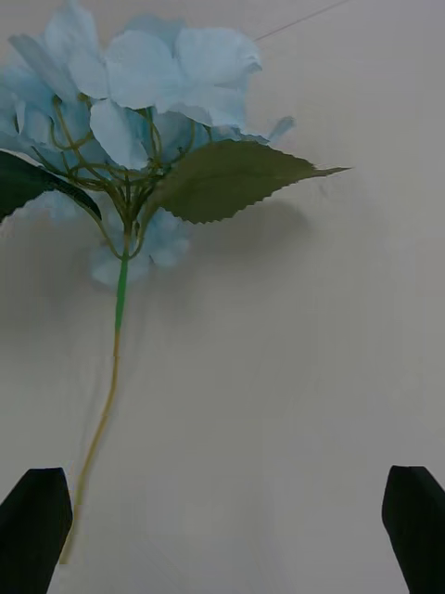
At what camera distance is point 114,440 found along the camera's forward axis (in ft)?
0.76

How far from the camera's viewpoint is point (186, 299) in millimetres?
234

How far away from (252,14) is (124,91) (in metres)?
0.16

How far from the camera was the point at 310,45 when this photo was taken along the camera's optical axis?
23.7cm

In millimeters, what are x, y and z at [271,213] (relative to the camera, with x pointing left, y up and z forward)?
(-34, 54, 232)

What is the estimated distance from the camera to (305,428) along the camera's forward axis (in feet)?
0.73

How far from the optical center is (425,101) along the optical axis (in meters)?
0.23

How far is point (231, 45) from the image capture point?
14.8 centimetres

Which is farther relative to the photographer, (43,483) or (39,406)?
(39,406)

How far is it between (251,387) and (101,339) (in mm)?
101

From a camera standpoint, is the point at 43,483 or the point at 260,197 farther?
the point at 260,197

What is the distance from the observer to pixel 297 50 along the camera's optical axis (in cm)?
23.8

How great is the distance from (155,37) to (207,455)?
0.716 ft

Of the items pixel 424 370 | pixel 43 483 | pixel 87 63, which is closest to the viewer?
pixel 43 483

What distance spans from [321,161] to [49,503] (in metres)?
0.23

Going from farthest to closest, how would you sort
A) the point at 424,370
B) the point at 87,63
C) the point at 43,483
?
the point at 424,370, the point at 87,63, the point at 43,483

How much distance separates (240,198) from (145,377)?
0.414ft

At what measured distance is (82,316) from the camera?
9.41 inches

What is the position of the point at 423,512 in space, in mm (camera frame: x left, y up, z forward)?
(-50, -52, 87)

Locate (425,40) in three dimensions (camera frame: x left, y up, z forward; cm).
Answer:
(-13.2, 16.5, 23.0)

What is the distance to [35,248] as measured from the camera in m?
0.24

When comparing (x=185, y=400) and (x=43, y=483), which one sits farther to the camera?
(x=185, y=400)

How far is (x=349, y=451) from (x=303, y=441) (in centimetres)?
2.8
